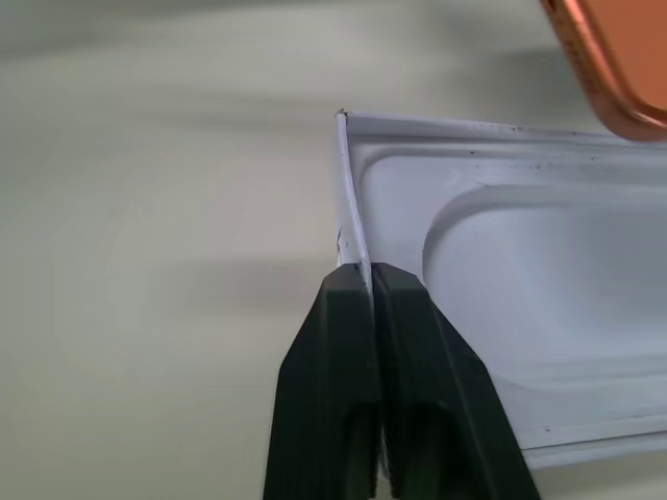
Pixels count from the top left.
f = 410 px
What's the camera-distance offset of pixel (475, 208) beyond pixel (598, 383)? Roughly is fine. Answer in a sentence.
Pixel (475, 208) is farther by 0.02 meters.

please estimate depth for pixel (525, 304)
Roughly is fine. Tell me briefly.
Approximately 0.11 meters.

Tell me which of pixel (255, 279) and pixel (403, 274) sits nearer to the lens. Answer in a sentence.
Pixel (403, 274) sits closer.

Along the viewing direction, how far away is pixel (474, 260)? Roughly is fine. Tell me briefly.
Estimated at 0.11 meters.

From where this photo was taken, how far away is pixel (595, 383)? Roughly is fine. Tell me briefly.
0.10 meters from the camera.

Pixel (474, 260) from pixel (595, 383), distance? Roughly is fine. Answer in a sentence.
They're about 0.04 meters apart.

